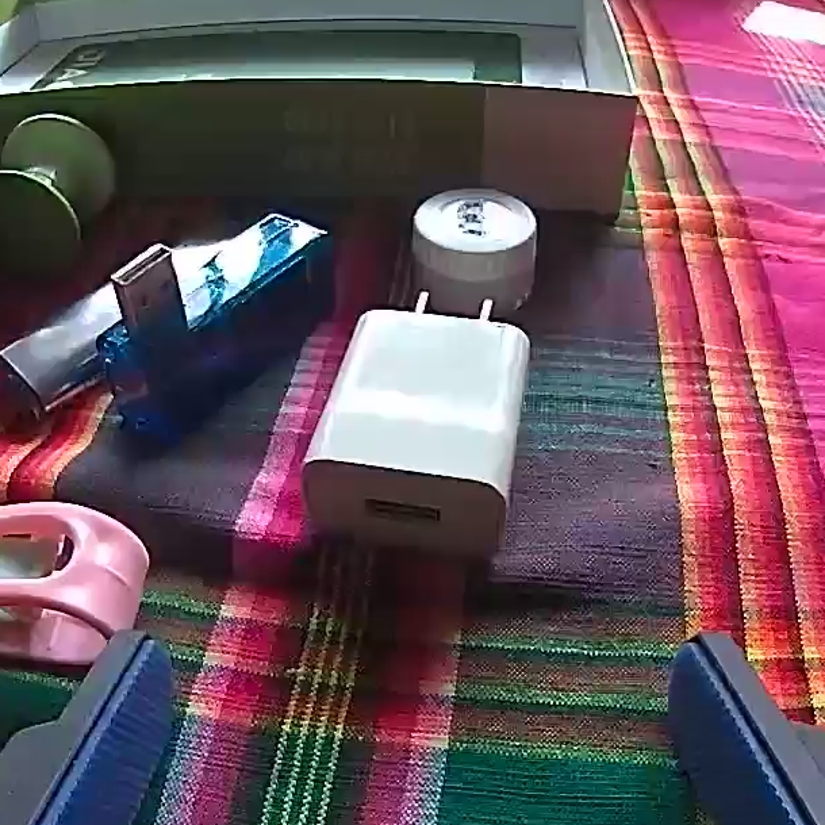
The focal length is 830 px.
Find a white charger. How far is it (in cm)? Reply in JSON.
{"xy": [415, 437], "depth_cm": 13.0}
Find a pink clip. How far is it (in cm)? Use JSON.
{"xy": [107, 560], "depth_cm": 11.7}
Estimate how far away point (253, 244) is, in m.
0.17
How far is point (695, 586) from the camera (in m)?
0.13
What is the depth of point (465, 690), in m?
0.12
